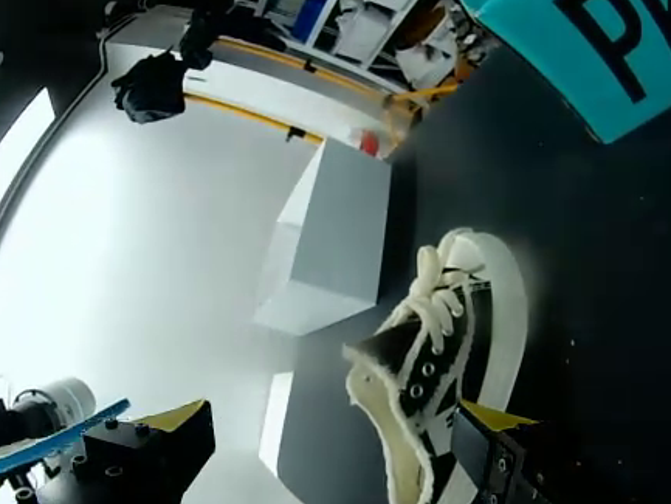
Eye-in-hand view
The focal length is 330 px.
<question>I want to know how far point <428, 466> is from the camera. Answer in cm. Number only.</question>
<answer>19</answer>
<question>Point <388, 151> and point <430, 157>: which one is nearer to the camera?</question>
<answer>point <430, 157></answer>
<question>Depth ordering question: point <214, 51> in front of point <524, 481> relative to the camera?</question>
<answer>No</answer>
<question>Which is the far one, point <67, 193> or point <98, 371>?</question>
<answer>point <67, 193></answer>
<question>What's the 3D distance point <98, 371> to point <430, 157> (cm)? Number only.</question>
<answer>165</answer>
